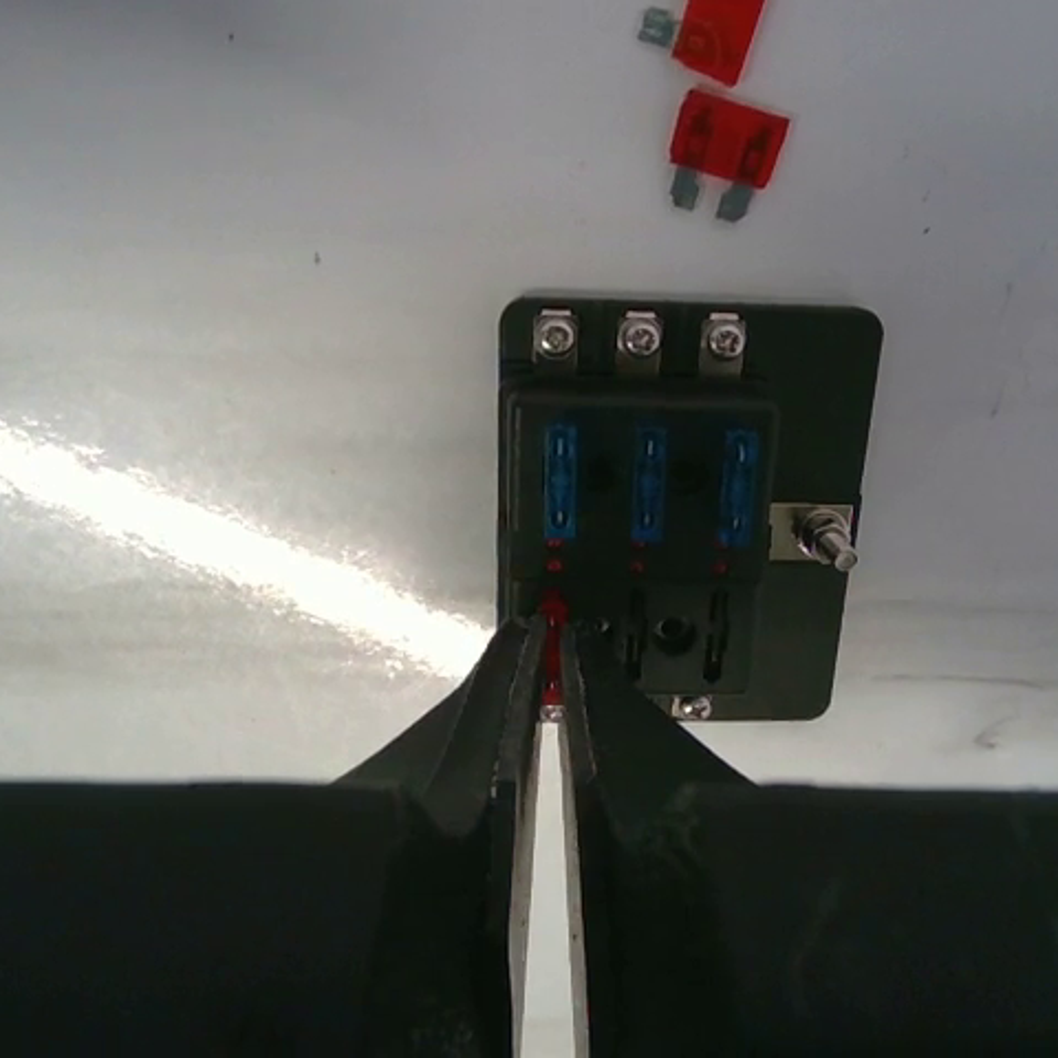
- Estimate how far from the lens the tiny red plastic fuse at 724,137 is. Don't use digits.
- Six inches.
